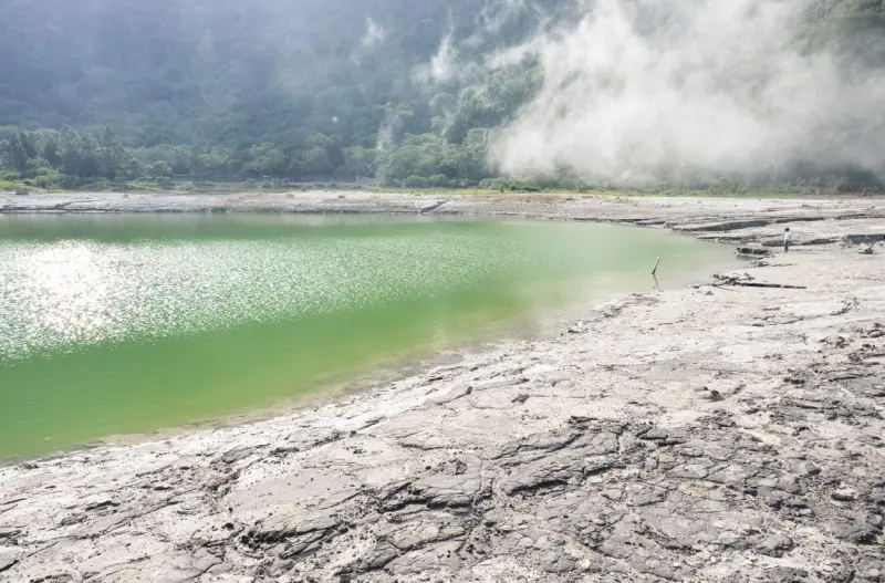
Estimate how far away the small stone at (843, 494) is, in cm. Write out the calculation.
Opposite edges: (831, 493), (856, 493)
Physical size ~ 36.4 cm
Apparent size = 856 - 831 = 25 px
Focal length ~ 590 px
Distance from the camera = focal length * physical size / apparent size = 590 * 36.4 / 25 = 859.0 cm
